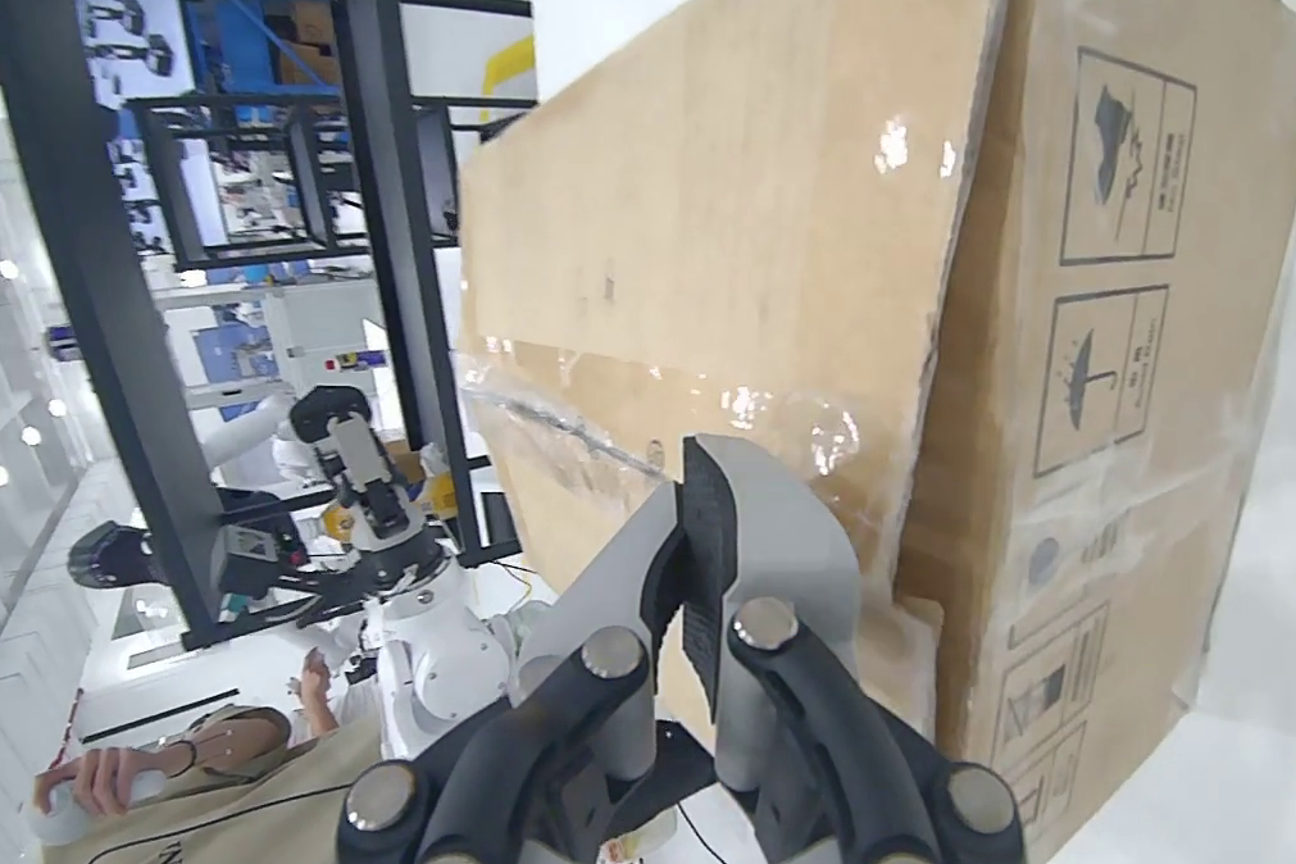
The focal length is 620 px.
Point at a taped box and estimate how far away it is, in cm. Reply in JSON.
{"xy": [940, 209], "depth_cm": 10.5}
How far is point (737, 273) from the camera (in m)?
0.146
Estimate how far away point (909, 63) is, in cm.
10.2
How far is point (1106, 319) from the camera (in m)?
0.127
